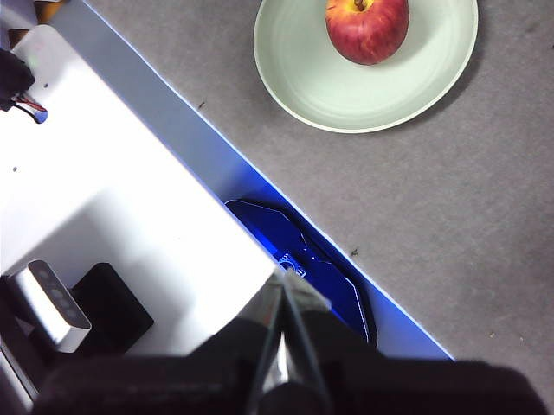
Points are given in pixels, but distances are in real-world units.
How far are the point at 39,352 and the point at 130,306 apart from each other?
0.10m

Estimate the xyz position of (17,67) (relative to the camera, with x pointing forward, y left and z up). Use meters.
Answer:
(0.448, 0.306, 0.160)

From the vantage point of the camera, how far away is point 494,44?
35.1cm

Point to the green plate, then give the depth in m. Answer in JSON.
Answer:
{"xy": [346, 96], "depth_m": 0.374}

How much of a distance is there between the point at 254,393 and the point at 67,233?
419 millimetres

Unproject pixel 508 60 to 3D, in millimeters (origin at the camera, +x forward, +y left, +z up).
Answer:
(346, -198, 129)

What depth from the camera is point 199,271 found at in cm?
38.4

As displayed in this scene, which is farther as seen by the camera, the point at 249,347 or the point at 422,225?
the point at 422,225

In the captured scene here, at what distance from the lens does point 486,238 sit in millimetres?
330

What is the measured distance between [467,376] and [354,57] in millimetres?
325

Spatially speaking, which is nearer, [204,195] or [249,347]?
[249,347]

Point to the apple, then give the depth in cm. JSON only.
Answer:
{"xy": [368, 28], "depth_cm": 31.2}

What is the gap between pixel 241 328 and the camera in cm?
9.0

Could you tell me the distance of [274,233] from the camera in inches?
40.73

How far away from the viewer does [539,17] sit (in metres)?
0.34

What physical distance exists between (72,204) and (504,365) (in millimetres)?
444

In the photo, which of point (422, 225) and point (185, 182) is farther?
point (185, 182)

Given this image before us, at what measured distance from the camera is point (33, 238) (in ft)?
1.43

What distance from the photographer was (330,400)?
0.07 m
